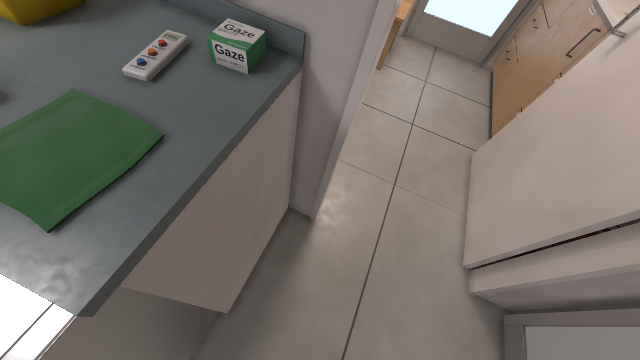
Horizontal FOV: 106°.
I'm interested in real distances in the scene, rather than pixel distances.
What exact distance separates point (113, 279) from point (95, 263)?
3.0 centimetres

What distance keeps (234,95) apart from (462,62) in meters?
2.787

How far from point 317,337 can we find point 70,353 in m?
0.919

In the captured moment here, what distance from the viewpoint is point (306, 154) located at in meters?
0.920

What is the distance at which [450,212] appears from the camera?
59.73 inches

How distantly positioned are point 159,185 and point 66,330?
0.216m

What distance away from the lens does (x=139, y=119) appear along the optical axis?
1.388 ft

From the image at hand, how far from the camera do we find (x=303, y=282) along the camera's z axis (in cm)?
117.4

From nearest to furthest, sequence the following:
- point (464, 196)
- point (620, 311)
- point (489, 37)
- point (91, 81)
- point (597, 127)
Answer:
point (91, 81)
point (620, 311)
point (597, 127)
point (464, 196)
point (489, 37)

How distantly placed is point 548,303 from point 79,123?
1.663 meters

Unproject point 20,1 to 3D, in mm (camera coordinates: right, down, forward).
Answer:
(-597, -356, 482)

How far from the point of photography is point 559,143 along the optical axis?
1.063 metres

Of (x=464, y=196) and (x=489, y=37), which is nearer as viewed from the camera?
(x=464, y=196)

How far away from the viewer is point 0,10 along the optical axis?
1.600ft

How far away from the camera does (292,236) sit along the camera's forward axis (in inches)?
50.47

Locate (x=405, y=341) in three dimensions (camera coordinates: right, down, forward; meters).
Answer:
(0.394, 0.744, 1.113)

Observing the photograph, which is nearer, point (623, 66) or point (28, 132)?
point (28, 132)

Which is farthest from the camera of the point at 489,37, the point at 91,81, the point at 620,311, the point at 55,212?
the point at 489,37

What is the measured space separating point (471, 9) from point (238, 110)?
2.764m

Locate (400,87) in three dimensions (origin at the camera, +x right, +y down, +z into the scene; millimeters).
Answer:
(702, -806, 2106)

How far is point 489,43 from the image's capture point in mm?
2369

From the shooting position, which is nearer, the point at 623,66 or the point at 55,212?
the point at 55,212

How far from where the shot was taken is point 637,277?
0.731 m
